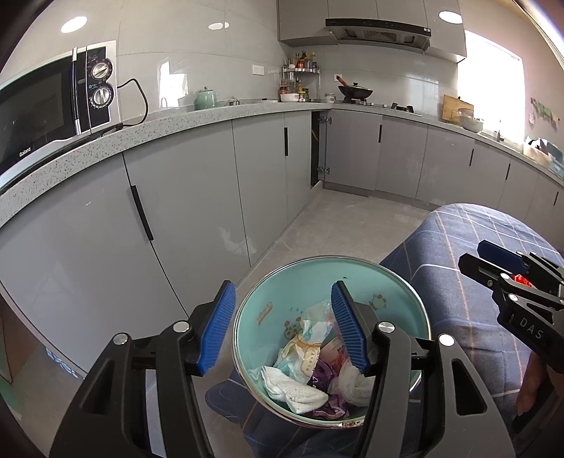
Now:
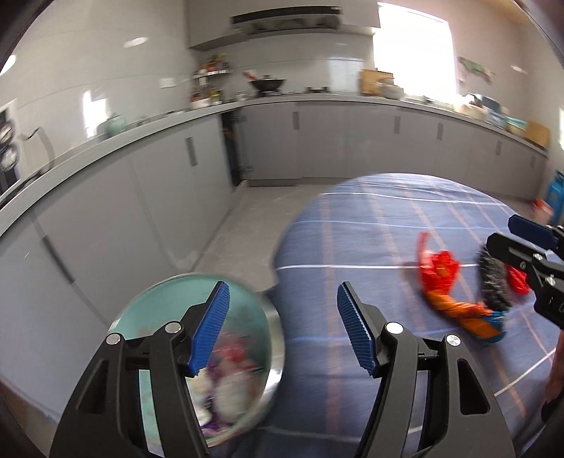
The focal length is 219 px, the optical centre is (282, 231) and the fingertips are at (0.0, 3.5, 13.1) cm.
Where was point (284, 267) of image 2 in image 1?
[426, 264]
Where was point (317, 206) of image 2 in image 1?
[435, 220]
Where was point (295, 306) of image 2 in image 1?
[442, 295]
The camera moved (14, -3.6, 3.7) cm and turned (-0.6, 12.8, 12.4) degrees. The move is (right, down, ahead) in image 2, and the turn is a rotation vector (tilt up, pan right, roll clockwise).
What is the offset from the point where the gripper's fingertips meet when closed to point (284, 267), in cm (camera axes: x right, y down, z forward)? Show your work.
Same point in image 1: (426, 264)
Lens distortion: too large to triangulate
Depth ≈ 25.3 cm
Right of the camera = (x - centre x) × depth / focal length = (284 - 282) × 25.3 / 219 = 0.2 cm
Down from the camera = (y - centre y) × depth / focal length = (267 - 231) × 25.3 / 219 = 4.2 cm
From the fingertips = (right, down, depth) - fingertips = (0.2, 4.2, 25.3) - (0.0, 3.5, 13.1) = (0.2, 0.7, 12.2) cm
Would the fingertips close on that exact spot? no
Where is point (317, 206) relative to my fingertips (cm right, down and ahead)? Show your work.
Same point in image 1: (435, 220)
Lens distortion: too large to triangulate
Depth ≈ 35.7 cm
Right of the camera ≈ 5.8 cm
Down from the camera ≈ -4.2 cm
From the fingertips = (right, down, depth) - fingertips = (5.8, -4.2, 35.7) - (0.0, 3.5, 13.1) = (5.8, -7.7, 22.6) cm
Would the fingertips close on that exact spot? no
